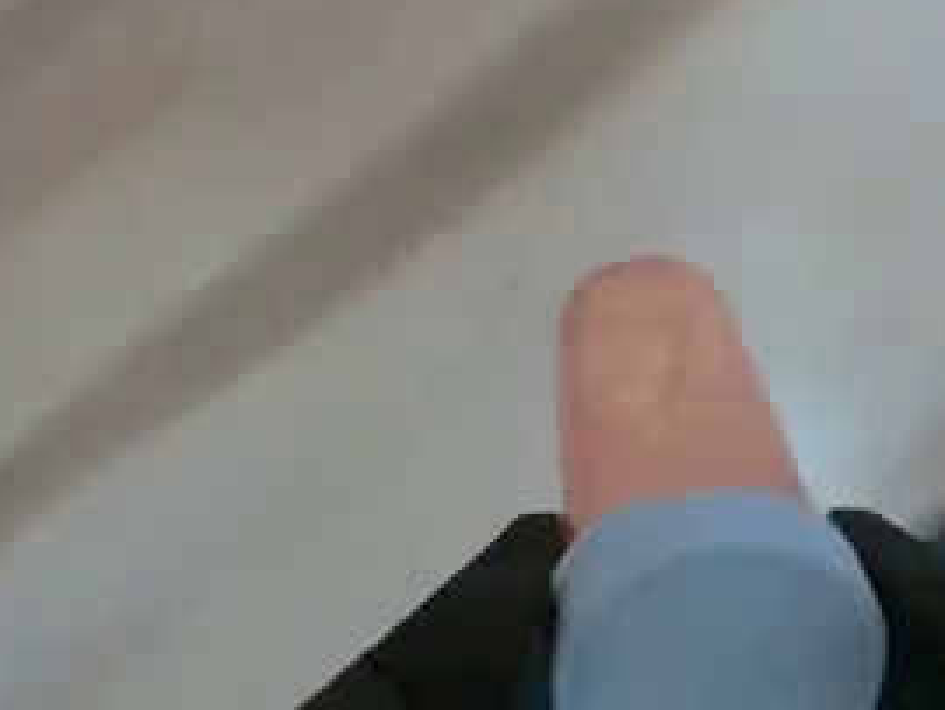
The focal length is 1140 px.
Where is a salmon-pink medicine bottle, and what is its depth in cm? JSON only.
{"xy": [719, 669], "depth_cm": 8.5}
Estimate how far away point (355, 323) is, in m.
0.186
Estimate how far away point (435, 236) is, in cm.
18.4
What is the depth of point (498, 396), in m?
0.201
